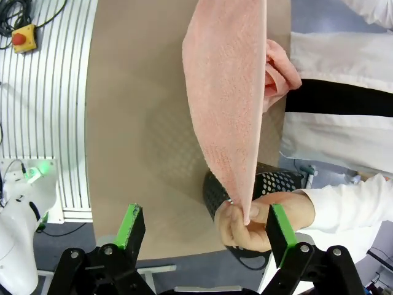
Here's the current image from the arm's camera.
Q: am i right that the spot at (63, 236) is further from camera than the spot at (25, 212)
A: yes
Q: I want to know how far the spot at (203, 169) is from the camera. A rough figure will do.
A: ~65 cm
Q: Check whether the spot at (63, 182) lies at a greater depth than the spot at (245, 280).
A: no
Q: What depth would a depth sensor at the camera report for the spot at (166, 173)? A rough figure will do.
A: ~62 cm
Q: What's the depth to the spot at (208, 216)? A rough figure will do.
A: ~69 cm
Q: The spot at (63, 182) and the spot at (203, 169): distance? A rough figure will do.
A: ~48 cm
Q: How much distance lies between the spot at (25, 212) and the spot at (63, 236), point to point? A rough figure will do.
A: ~130 cm
